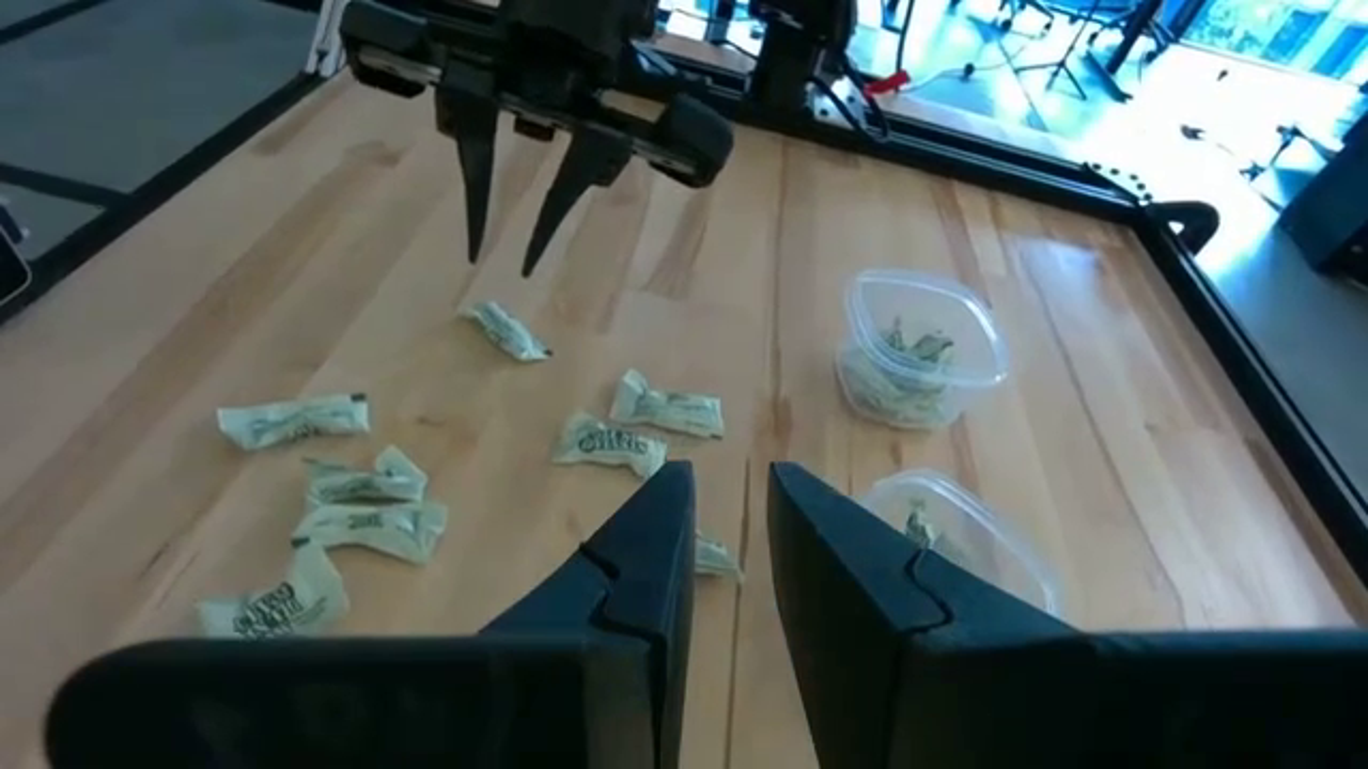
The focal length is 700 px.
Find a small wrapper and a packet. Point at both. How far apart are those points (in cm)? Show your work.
Small wrapper: at (680, 413), depth ≈ 36.4 cm
Packet: at (601, 445), depth ≈ 33.7 cm
Gap in the image plane ≈ 4.1 cm
Depth gap = 36.4 - 33.7 = 2.7 cm
Distance = √(gap in the image plane² + depth gap²) = √(4.1² + 2.7²) = 4.9 cm
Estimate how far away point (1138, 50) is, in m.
3.696
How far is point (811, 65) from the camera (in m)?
0.612
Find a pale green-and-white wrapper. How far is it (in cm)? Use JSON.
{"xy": [263, 426], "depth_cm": 30.5}
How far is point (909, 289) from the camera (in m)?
0.411
